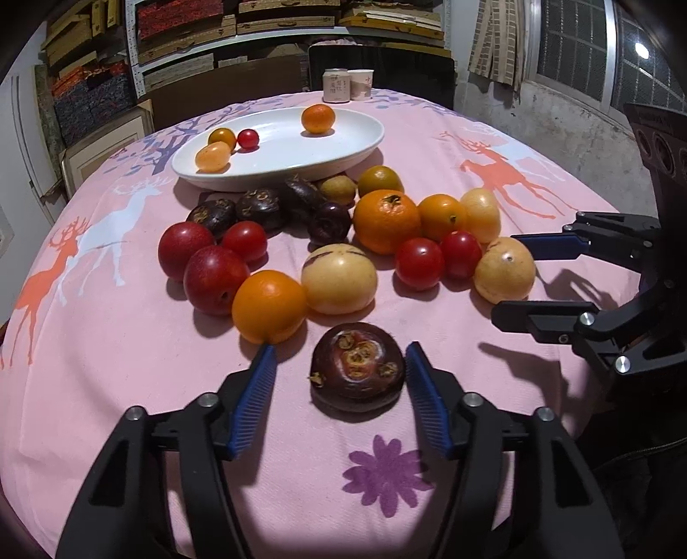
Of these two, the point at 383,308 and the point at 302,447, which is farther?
the point at 383,308

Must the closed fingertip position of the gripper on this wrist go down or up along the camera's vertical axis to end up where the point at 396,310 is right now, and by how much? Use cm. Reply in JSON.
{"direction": "up", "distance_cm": 2.0}

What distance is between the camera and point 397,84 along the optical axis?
124.6cm

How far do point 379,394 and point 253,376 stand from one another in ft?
0.16

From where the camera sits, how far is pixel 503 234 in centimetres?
18.5

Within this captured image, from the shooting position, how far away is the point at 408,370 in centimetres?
11.1

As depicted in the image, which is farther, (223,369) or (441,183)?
(441,183)

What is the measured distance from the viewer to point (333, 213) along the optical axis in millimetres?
165

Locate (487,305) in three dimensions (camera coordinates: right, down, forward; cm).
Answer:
(9.1, 1.3, 14.4)

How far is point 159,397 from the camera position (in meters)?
0.11

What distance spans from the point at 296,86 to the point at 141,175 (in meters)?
1.23

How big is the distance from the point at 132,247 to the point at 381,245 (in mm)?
220

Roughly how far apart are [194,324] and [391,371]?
0.11 meters

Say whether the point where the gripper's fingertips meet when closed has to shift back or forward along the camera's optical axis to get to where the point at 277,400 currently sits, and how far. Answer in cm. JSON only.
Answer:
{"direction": "back", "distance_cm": 1.9}

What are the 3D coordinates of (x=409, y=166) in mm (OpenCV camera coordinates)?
(80, -132, 272)

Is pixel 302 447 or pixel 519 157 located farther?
pixel 519 157

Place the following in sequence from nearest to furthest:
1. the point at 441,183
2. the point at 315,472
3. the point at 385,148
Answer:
the point at 315,472, the point at 441,183, the point at 385,148

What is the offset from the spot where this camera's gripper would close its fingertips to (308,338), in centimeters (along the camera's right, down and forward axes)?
(-1.6, -0.6, 0.4)

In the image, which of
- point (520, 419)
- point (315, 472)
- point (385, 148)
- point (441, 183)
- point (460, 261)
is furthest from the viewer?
point (385, 148)

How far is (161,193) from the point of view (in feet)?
0.82

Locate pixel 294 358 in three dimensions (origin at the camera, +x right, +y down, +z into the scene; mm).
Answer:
(-22, 37, 126)

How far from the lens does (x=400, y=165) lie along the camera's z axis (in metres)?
0.27

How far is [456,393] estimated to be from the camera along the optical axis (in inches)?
3.09

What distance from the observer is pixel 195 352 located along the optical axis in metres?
0.13

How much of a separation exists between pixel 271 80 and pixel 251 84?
10.9 centimetres

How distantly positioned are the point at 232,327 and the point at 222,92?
145.3 cm

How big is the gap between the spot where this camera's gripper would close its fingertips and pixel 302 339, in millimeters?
20
